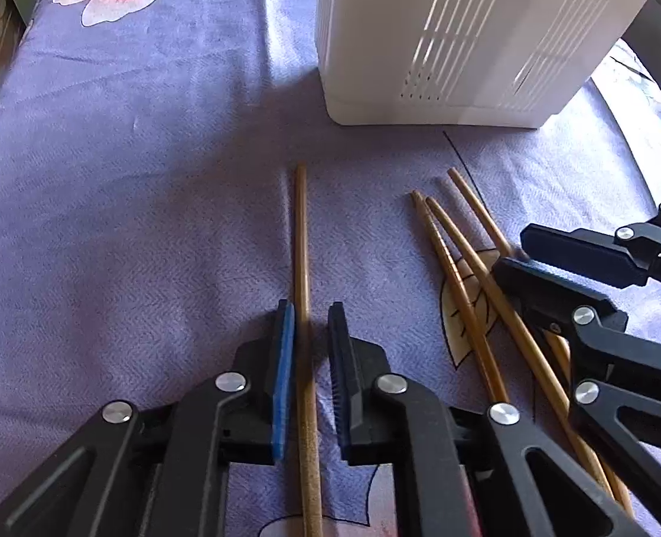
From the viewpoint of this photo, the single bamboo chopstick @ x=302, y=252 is 13.6 cm away.
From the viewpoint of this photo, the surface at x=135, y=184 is 13.8 cm away.
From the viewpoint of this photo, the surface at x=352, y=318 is 13.2 cm away.
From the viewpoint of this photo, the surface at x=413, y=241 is 14.4 cm away.
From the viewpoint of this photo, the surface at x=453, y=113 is 15.4 cm away.
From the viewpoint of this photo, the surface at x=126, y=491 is 5.2 cm away.
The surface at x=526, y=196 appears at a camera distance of 15.8 cm.
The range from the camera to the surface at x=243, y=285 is 13.1 cm.
